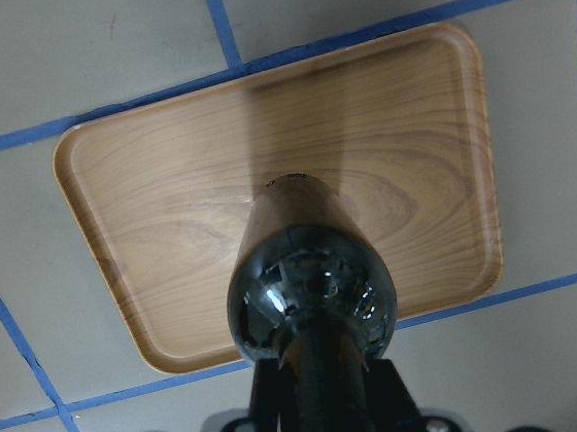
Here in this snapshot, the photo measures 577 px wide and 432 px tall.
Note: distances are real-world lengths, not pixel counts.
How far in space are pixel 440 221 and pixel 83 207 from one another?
0.276 m

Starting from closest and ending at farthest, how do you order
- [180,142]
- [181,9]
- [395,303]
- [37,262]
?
1. [395,303]
2. [181,9]
3. [180,142]
4. [37,262]

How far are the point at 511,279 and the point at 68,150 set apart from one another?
0.368 metres

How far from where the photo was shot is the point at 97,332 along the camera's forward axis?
1.323 ft

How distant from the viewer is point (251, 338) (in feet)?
0.678

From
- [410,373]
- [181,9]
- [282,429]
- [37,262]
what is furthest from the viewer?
[410,373]

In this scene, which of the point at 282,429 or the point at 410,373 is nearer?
the point at 282,429

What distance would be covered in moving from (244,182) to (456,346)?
0.800 feet

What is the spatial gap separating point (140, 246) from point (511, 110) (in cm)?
29.9

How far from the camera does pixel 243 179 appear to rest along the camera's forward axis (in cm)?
36.0

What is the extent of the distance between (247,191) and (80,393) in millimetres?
244

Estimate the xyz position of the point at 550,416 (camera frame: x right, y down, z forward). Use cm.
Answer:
(25.8, 19.8, 46.9)

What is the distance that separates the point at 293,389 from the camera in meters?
0.148

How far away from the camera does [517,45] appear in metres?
0.336

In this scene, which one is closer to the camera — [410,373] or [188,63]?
[188,63]

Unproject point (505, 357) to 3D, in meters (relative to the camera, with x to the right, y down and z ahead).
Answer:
(0.199, 0.130, 0.438)

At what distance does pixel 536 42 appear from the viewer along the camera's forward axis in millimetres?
336

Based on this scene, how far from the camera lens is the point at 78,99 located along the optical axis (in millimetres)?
333

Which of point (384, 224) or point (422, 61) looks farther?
point (384, 224)

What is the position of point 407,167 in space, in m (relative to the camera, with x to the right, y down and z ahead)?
(0.090, -0.037, 0.363)

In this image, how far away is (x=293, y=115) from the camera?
0.344 metres

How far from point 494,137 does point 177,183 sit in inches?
9.45

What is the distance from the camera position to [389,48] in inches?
13.00
